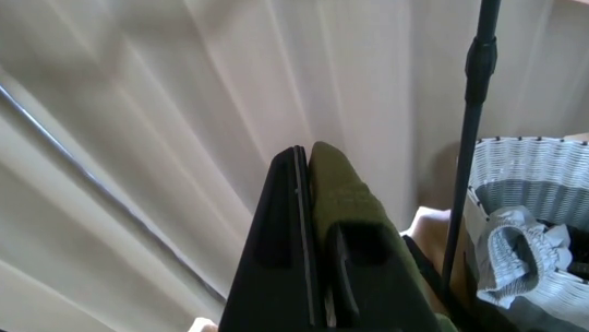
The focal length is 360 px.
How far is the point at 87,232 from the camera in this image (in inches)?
29.44

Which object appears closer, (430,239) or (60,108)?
(60,108)

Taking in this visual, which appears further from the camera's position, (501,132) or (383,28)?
(501,132)

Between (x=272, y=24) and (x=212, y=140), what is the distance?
0.768ft

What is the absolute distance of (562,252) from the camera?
0.54 metres

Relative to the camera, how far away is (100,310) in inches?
33.57

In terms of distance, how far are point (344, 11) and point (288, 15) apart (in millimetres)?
139

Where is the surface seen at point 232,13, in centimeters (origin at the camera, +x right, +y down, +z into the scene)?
(-9.5, -23.4, 54.9)

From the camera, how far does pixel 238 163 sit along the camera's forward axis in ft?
2.45

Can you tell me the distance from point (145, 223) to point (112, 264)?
0.20 m

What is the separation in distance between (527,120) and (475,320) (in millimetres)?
586

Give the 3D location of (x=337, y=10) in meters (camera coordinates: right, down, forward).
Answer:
(0.076, -0.278, 0.645)

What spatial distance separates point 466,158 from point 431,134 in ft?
1.15

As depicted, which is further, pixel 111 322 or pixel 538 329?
pixel 111 322

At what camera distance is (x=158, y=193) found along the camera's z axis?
0.72 meters

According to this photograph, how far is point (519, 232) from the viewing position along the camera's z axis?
21.40 inches

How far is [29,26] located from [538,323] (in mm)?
1016

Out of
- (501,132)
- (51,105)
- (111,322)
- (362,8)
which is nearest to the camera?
(51,105)

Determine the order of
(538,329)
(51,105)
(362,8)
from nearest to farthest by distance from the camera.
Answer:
(51,105) < (362,8) < (538,329)

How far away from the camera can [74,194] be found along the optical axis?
618mm

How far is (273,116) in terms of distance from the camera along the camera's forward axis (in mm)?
707

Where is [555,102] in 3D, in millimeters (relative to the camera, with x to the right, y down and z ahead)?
(755, -184, 1058)

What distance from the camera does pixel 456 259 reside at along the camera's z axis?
38.63 inches
